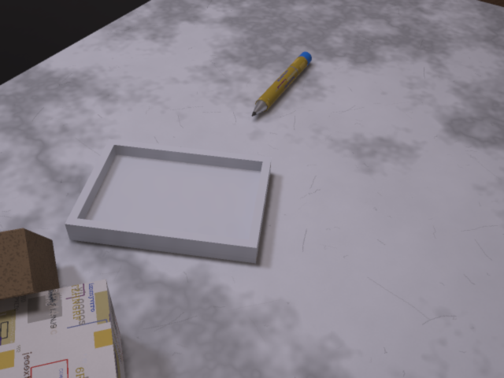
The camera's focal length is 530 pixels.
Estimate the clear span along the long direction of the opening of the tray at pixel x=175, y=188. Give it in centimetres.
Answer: 10
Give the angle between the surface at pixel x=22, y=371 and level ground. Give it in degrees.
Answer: 0
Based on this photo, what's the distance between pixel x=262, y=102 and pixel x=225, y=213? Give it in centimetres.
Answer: 12
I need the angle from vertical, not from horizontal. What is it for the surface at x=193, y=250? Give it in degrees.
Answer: 0
